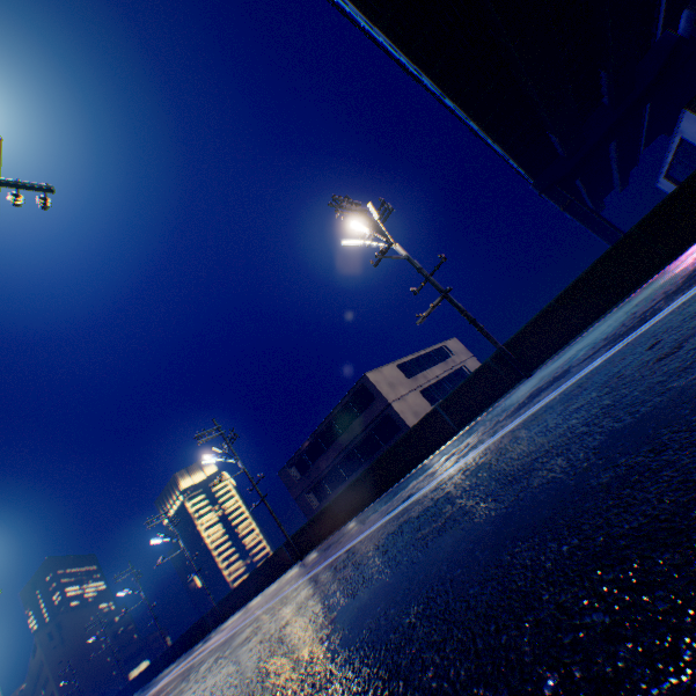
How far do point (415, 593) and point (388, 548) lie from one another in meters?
2.15

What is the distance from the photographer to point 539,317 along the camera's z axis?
11977 mm

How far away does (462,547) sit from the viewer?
2424 millimetres

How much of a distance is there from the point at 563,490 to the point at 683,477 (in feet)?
2.50

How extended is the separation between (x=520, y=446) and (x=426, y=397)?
100ft

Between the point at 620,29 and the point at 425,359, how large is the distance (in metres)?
28.0

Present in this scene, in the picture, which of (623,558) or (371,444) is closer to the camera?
(623,558)

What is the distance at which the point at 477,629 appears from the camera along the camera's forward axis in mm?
1455

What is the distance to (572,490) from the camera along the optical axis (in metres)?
1.91

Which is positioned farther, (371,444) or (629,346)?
(371,444)

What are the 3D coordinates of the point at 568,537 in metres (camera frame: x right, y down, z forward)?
(0.91, 0.78, 1.54)

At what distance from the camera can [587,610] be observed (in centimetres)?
110

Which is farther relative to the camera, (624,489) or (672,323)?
(672,323)

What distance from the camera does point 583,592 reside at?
1185mm

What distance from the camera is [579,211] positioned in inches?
1572

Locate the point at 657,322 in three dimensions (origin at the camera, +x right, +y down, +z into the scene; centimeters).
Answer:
(344, -29, 410)

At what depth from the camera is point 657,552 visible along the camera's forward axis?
3.58ft

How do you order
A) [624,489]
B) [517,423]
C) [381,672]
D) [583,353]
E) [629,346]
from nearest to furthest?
1. [624,489]
2. [381,672]
3. [629,346]
4. [517,423]
5. [583,353]

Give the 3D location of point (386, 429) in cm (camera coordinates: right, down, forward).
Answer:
(309, 644, 2969)

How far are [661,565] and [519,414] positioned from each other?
17.7 ft

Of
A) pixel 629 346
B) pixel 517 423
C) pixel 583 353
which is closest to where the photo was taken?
pixel 629 346

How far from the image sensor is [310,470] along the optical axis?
3476cm

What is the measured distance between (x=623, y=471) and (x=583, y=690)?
107 cm
